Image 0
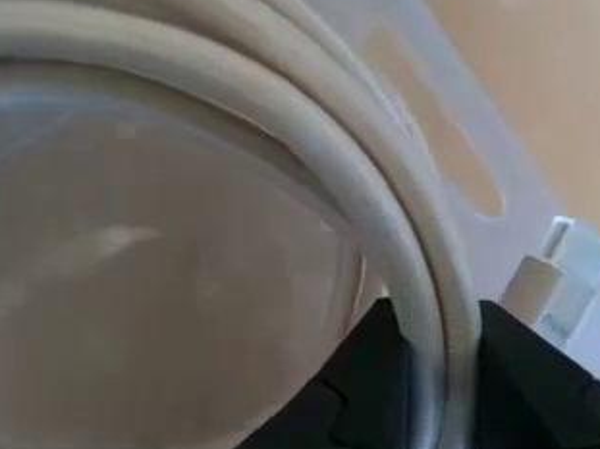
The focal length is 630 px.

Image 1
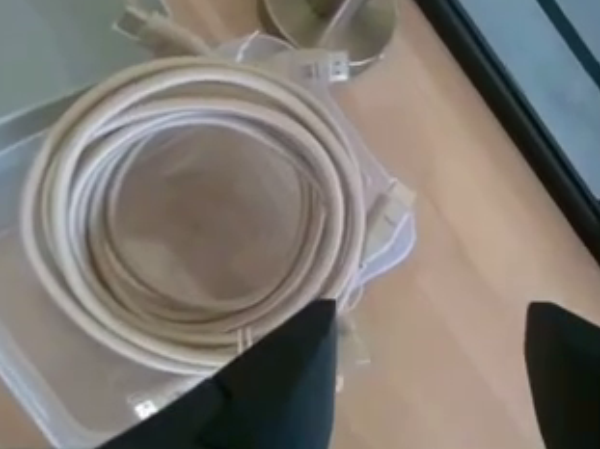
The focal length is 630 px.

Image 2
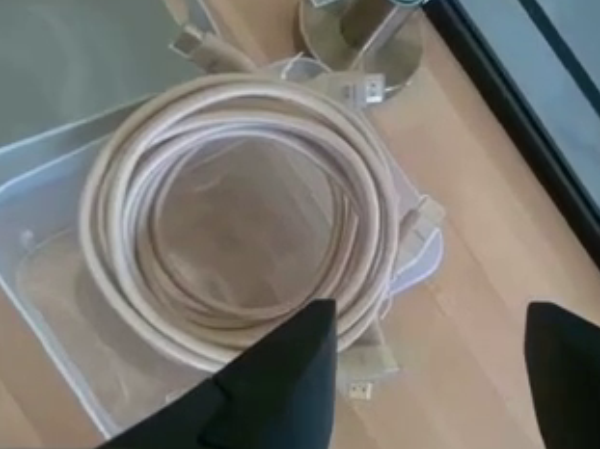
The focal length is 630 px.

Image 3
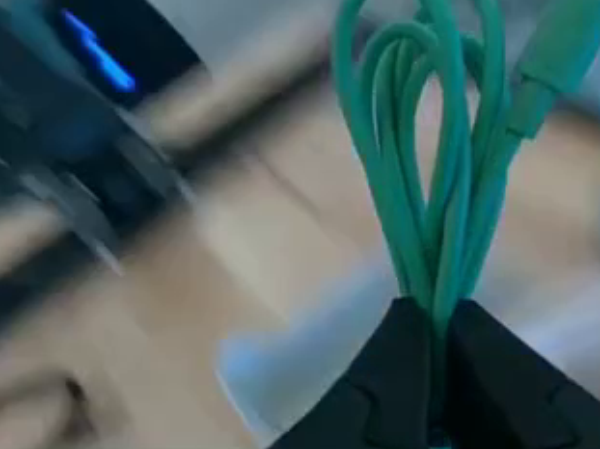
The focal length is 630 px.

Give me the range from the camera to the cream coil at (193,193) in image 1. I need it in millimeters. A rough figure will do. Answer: 379
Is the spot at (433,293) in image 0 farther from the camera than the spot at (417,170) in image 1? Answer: no
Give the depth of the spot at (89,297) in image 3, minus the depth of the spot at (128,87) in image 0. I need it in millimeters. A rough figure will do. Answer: 576
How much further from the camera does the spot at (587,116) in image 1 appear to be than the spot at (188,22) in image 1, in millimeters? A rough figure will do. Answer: 1331
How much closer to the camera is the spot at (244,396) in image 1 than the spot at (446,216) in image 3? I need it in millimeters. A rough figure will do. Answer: 31
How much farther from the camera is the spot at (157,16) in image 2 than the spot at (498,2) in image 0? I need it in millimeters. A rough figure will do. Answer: 183
